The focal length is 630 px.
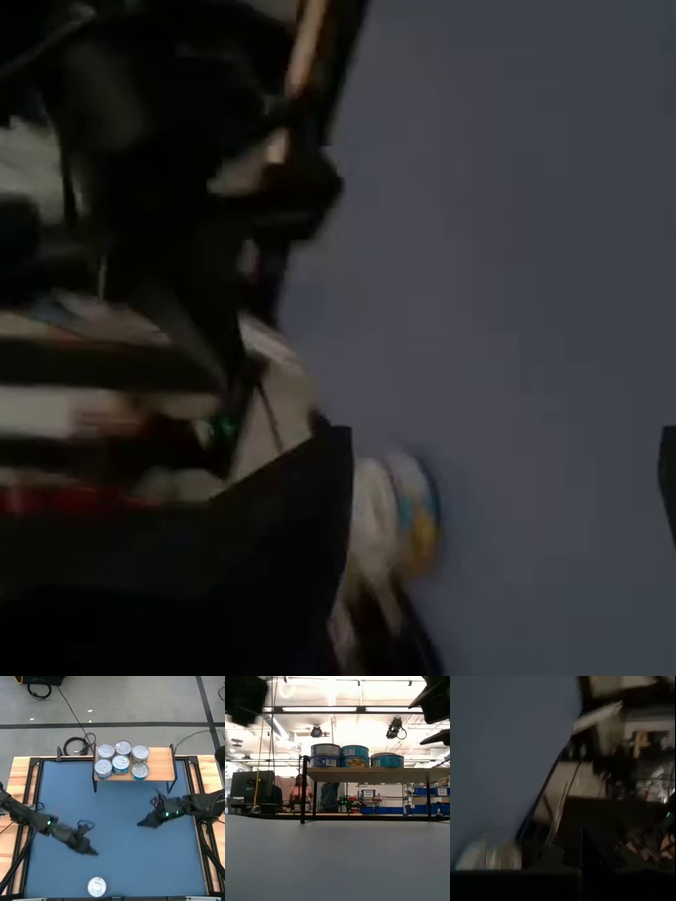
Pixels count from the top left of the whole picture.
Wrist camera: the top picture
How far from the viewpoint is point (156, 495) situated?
0.811 m

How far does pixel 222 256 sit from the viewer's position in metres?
0.324

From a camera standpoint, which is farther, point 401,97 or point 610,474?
point 401,97

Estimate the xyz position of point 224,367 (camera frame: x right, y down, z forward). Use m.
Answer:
(-0.051, 0.014, 0.309)

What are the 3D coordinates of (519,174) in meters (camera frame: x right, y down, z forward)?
(0.105, -0.095, 0.355)

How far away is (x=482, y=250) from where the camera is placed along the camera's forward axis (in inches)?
15.07

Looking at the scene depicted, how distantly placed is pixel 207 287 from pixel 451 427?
7.03 inches

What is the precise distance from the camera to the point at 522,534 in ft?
1.098

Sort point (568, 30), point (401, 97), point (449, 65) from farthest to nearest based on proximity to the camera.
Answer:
point (401, 97)
point (449, 65)
point (568, 30)

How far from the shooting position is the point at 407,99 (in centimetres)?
47.8

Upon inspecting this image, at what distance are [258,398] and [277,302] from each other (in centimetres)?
12.3

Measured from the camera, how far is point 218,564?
0.064m

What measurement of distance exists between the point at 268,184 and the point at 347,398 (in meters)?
0.243

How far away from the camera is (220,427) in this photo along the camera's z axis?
842 millimetres

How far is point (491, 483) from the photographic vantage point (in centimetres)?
36.2

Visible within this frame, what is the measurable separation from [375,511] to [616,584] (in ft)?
0.581

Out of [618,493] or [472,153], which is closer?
[618,493]

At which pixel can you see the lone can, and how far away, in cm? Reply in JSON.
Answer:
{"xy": [398, 515], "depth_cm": 39.5}
